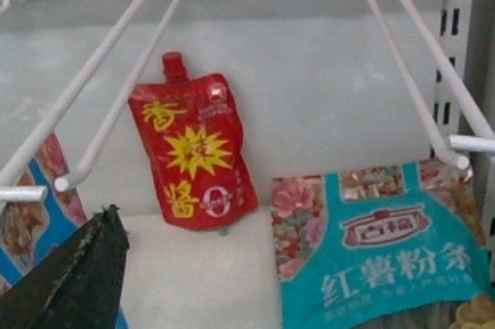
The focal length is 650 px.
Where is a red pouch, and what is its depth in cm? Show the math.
Position in the image: (187, 117)
Edges: (147, 154), (240, 126)
Apparent span = √((240 − 147)² + (154 − 126)²) = 97 px
Real span ≈ 8.9 cm
Depth = focal length × real span ÷ apparent span = 650 × 8.9 ÷ 97 = 59.6 cm
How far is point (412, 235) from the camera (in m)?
0.55
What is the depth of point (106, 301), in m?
0.09
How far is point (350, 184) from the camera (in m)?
0.63
